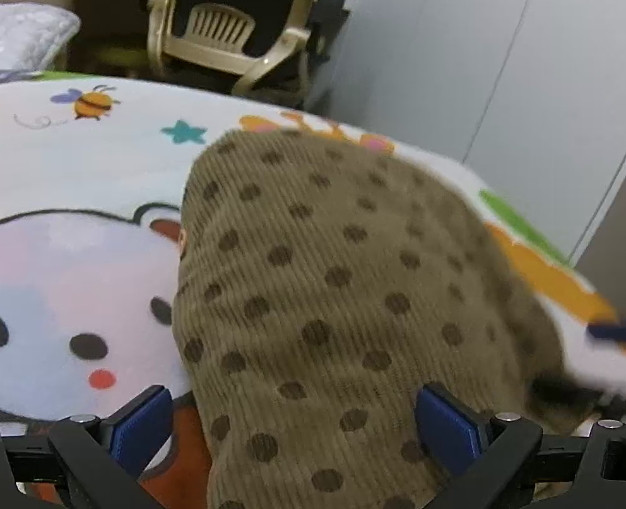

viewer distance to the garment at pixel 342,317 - 153 mm.
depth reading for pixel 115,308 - 232 mm.
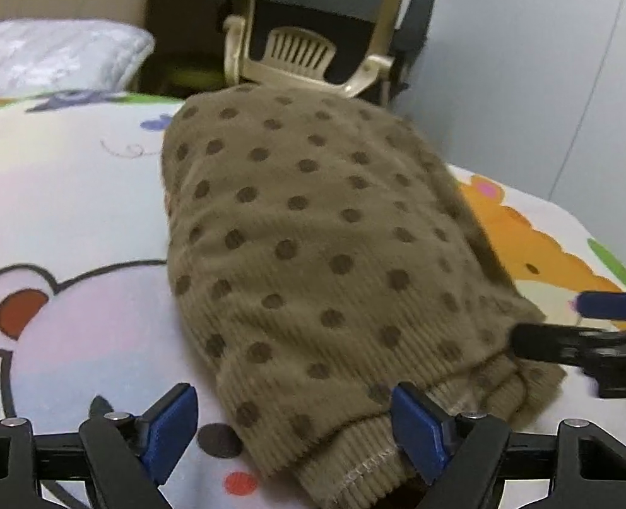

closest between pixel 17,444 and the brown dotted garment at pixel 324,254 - Pixel 17,444.
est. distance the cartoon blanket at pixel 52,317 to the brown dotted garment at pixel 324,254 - 136 mm.
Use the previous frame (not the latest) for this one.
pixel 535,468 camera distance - 84 mm.
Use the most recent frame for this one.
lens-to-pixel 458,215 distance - 286 mm.
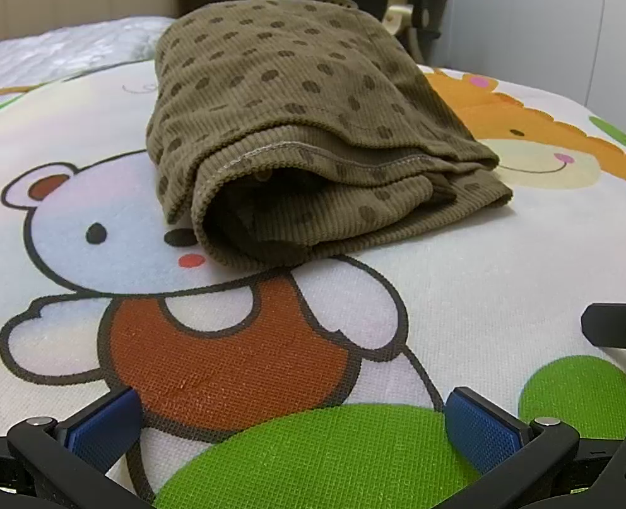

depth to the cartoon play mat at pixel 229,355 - 174 mm.
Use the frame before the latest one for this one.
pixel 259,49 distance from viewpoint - 1227 mm.
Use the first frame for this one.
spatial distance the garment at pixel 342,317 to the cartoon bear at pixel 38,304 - 162 mm.
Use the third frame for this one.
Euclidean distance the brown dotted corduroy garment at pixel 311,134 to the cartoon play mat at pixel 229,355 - 107 mm.
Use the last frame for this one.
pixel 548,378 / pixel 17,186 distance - 326 mm.
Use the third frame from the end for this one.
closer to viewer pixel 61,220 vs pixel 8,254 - Pixel 8,254.
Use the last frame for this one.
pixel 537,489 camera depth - 72 mm.
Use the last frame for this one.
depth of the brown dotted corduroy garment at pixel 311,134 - 216 mm.
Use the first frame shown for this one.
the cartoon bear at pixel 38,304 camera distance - 214 mm.
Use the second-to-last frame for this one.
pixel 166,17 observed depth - 1386 mm.
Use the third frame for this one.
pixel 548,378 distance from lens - 165 mm.
